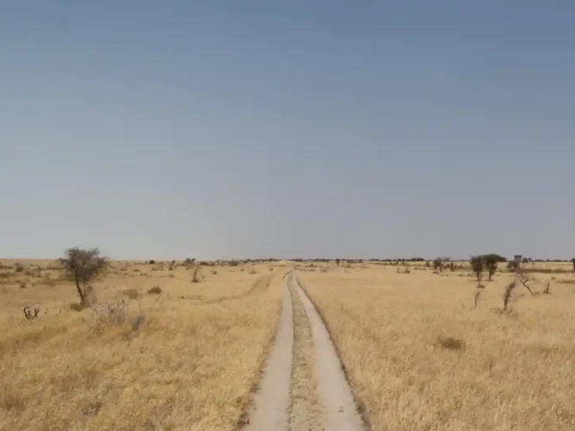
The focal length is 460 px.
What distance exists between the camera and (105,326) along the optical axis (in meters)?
20.1

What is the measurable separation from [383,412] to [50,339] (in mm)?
13973

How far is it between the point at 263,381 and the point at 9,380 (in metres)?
6.44

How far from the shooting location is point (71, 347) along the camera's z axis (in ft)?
55.2

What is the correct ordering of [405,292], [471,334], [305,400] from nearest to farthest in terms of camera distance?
[305,400]
[471,334]
[405,292]

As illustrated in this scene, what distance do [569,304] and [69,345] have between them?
113 ft

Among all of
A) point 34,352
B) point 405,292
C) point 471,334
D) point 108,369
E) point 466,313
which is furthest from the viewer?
point 405,292

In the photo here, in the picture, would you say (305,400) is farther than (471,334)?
No

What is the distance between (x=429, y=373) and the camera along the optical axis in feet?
43.4

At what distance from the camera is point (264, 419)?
9.89m

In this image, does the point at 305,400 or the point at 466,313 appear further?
the point at 466,313

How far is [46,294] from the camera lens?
45.3 m

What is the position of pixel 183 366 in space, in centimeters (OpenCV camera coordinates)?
(-306, 451, 1388)

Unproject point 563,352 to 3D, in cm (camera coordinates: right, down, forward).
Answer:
(1060, 530, 1655)

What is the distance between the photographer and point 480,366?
1439 cm

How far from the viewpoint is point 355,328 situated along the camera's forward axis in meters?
21.0

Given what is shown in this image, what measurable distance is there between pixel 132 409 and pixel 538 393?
32.6 feet

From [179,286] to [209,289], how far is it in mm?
7114

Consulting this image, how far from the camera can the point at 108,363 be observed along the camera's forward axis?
14177 mm

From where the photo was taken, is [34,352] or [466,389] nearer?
[466,389]

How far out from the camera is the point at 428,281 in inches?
2682

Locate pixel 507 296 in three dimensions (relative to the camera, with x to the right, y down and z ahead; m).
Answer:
(15.21, 5.63, 30.11)

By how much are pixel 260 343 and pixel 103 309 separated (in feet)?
28.2
